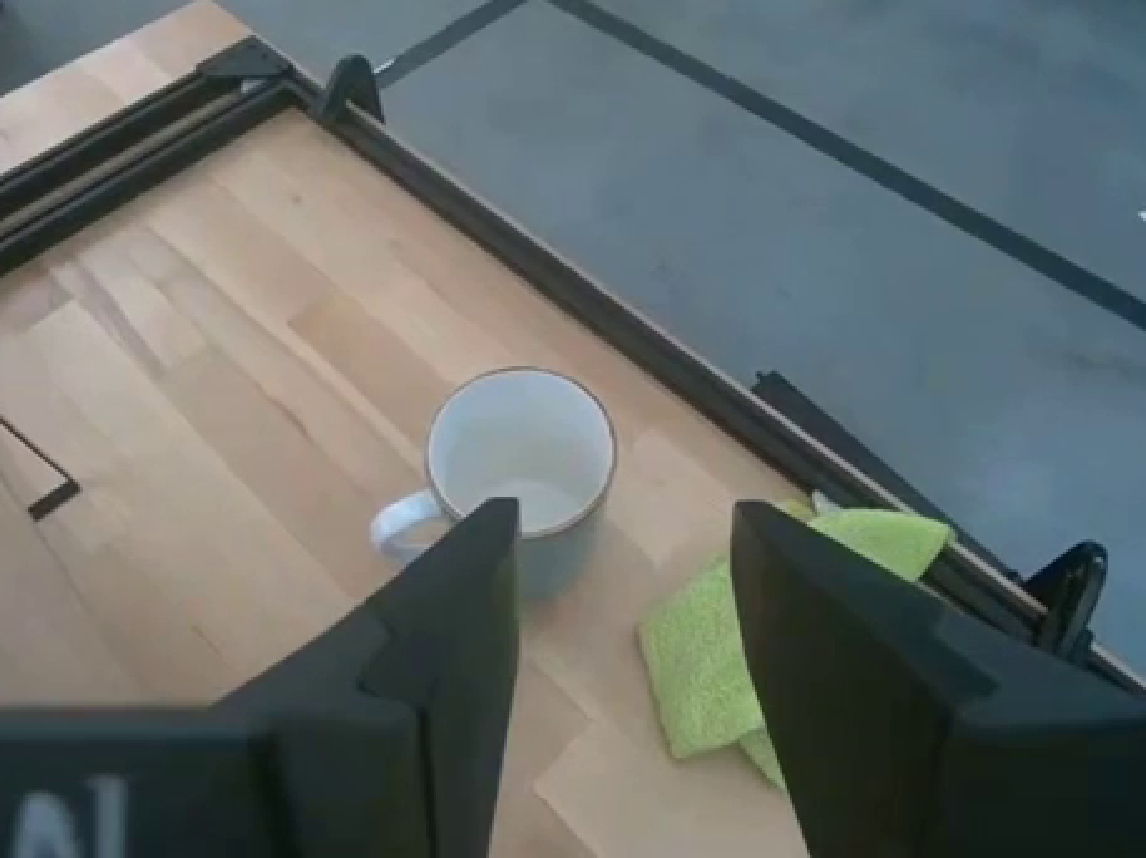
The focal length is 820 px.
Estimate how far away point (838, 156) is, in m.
1.92
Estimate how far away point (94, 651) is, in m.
0.32
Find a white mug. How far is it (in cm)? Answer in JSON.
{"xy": [520, 440], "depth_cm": 40.2}
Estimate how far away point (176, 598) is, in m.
0.48
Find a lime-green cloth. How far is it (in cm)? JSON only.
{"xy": [708, 708], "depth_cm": 40.7}
